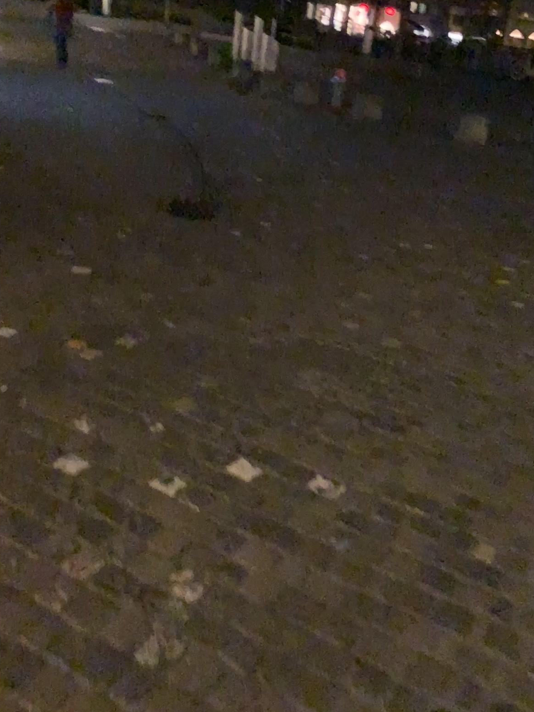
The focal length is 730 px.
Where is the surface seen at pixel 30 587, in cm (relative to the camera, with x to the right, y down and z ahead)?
(-56, 55, 172)

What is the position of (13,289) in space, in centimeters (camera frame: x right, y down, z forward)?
(-130, -34, 371)

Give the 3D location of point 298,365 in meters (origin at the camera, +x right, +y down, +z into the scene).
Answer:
(0.14, 0.04, 3.18)

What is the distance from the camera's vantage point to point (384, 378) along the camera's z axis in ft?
10.3

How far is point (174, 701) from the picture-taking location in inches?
57.9

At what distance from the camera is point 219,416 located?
2.64 m

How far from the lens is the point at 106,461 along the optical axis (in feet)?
7.43

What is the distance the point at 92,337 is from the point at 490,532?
6.17 ft

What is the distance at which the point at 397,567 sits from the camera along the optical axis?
1.97 m

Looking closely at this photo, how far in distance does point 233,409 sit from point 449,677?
1309 millimetres

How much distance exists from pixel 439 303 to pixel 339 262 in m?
0.88

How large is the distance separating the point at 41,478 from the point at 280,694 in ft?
3.25

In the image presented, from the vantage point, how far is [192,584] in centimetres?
181

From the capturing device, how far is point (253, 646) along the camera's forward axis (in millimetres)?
1637

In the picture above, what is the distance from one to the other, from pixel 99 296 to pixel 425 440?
190 centimetres

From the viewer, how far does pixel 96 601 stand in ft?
5.60

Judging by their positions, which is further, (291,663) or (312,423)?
(312,423)

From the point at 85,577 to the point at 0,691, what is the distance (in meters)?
0.37

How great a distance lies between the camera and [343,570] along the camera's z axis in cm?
193
